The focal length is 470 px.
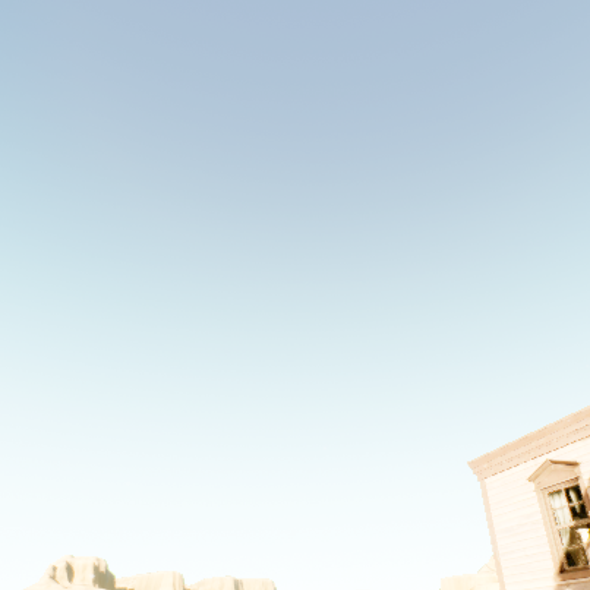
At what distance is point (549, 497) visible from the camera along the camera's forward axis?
29.7 feet

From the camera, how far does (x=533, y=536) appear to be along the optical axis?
29.3ft

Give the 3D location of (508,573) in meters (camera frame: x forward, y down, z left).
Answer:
(9.23, 6.29, -4.81)

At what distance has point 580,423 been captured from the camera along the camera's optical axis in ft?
28.1

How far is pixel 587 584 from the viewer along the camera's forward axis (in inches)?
295

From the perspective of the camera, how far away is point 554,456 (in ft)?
29.7

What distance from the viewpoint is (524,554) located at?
899 cm

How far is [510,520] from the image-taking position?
31.6 ft

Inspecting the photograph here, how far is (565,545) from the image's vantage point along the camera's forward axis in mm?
8408

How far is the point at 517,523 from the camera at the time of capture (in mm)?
9411

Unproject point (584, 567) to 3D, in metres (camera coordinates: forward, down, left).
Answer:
(7.70, 5.26, -5.58)

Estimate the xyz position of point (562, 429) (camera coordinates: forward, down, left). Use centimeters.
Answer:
(891, 287, -568)
